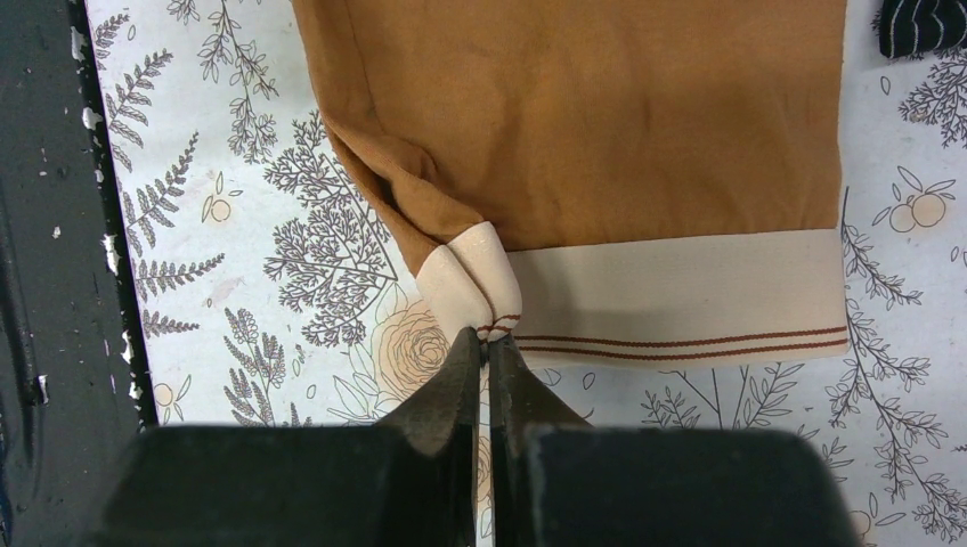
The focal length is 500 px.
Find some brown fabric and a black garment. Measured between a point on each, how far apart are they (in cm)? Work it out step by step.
Brown fabric: at (585, 122), depth ≈ 15.3 cm
Black garment: at (921, 27), depth ≈ 13.3 cm
Difference in the image plane ≈ 9.0 cm
Depth difference = 15.3 − 13.3 = 2.0 cm
Total distance = √(difference in the image plane² + depth difference²) = √(9.0² + 2.0²) = 9.2 cm
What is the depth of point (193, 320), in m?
0.178
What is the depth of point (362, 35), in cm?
15.7
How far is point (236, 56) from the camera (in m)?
0.167
